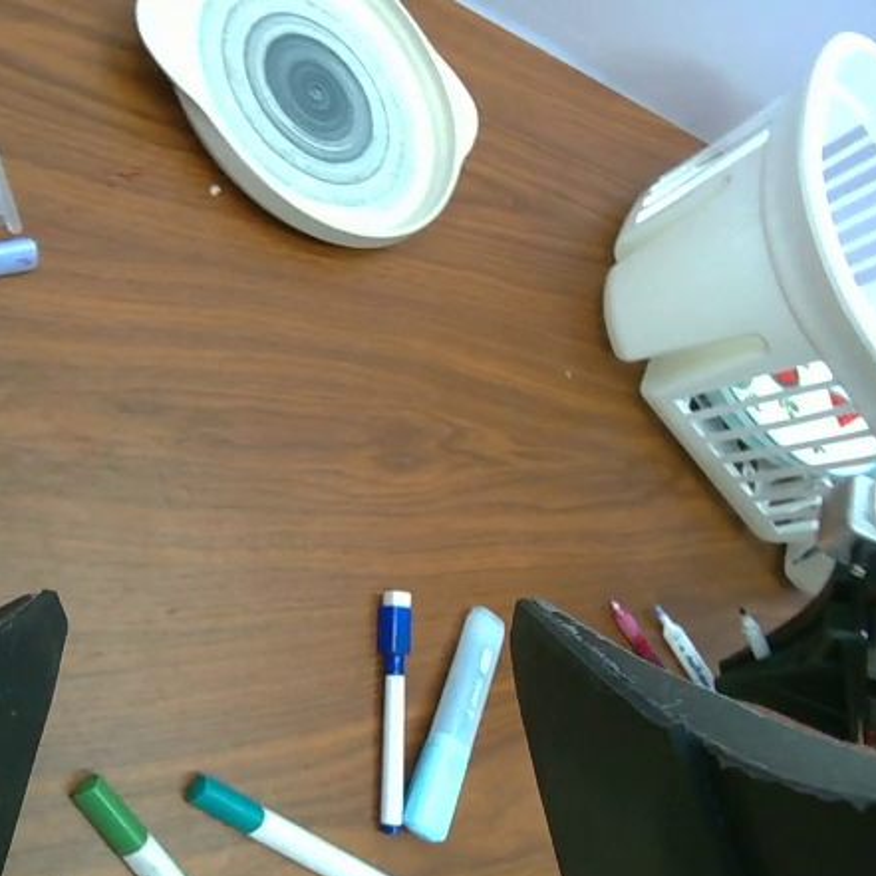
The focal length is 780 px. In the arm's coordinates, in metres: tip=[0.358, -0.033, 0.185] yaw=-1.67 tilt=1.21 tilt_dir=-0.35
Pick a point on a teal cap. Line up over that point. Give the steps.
Teal cap: pixel (209, 795)
Spot straight below the gripper: (43, 662)
Error right in the picture ≈ 0.066 m
Error up in the picture ≈ -0.049 m
Picture right, in the arm's axes = (cos(yaw), sin(yaw)) = (cos(-1.67), sin(-1.67)) = (-0.099, -0.995)
Picture up, in the arm's axes = (-sin(yaw), cos(yaw)) = (0.995, -0.099)
Move = error right × picture right + error up × picture up = 0.066 × (-0.099, -0.995) + (-0.049) × (0.995, -0.099) = (-0.055, -0.061) m
New position = tip + move = (0.358, -0.033) + (-0.055, -0.061) = (0.303, -0.094) m
Length of the move = √((-0.055)² + (-0.061)²) = 0.082 m
Lined up to begin with (within 0.02 m)? 0.082 ≥ 0.02, so no
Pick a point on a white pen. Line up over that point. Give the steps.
White pen: pixel (678, 640)
Spot straight below the gripper: (43, 662)
Error right in the picture ≈ 0.408 m
Error up in the picture ≈ 0.030 m
Picture right, in the arm's axes = (cos(yaw), sin(yaw)) = (cos(-1.67), sin(-1.67)) = (-0.099, -0.995)
Picture up, in the arm's axes = (-sin(yaw), cos(yaw)) = (0.995, -0.099)
Move = error right × picture right + error up × picture up = 0.408 × (-0.099, -0.995) + 0.030 × (0.995, -0.099) = (-0.011, -0.409) m
New position = tip + move = (0.358, -0.033) + (-0.011, -0.409) = (0.347, -0.442) m
Length of the move = √((-0.011)² + (-0.409)²) = 0.409 m
Lined up to begin with (within 0.02 m)? 0.409 ≥ 0.02, so no
